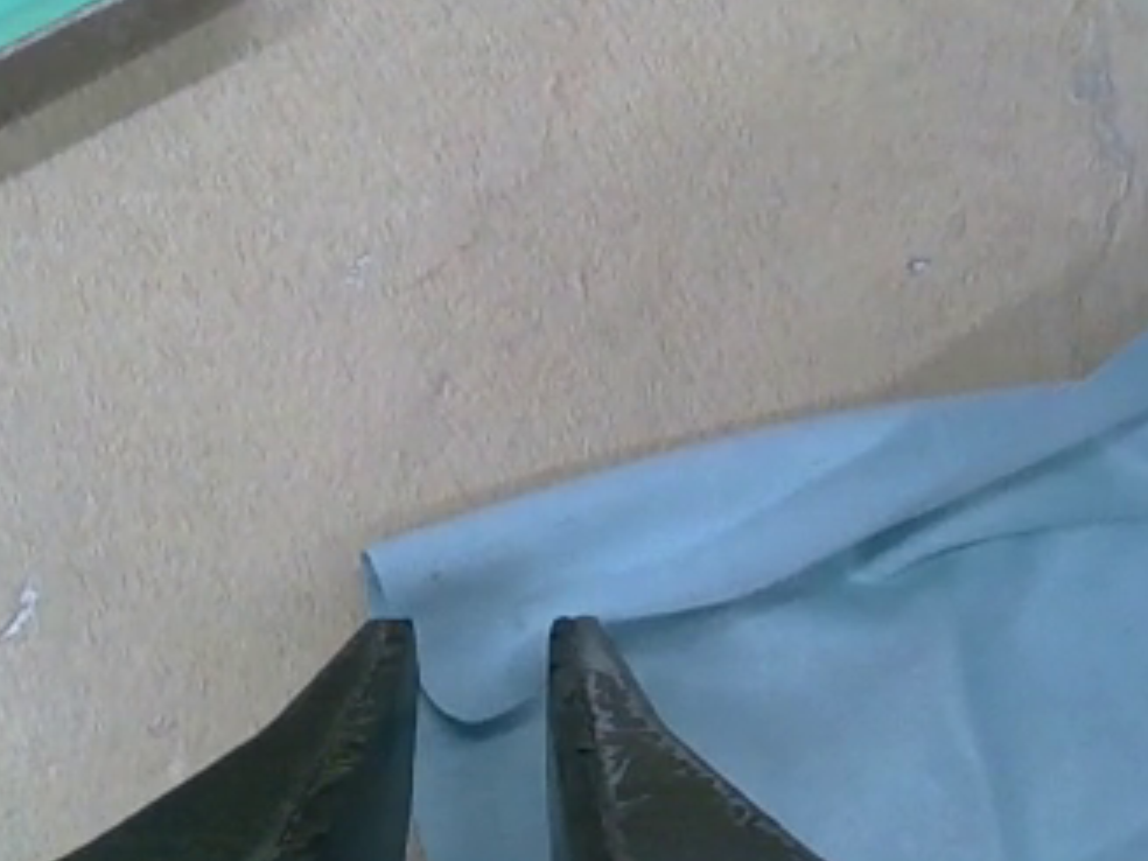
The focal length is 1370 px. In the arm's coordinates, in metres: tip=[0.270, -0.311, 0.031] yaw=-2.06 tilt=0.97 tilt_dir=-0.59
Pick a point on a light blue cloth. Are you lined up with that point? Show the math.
Light blue cloth: at (1055, 652)
Where the gripper would land, going straight down: (468, 646)
Error right in the image ≈ 0.076 m
Error up in the image ≈ 0.000 m
Image right, in the arm's axes = (cos(yaw), sin(yaw)) = (cos(-2.06), sin(-2.06)) = (-0.470, -0.883)
Image up, in the arm's axes = (-sin(yaw), cos(yaw)) = (0.883, -0.470)
Move = error right · image right + error up · image up = 0.076 · (-0.470, -0.883) + 0.000 · (0.883, -0.470) = (-0.036, -0.067) m
New position = tip + move = (0.270, -0.311) + (-0.036, -0.067) = (0.234, -0.378) m
Length of the move = √((-0.036)² + (-0.067)²) = 0.076 m
Lined up (within 0.02 m)? 0.076 ≥ 0.02, so no
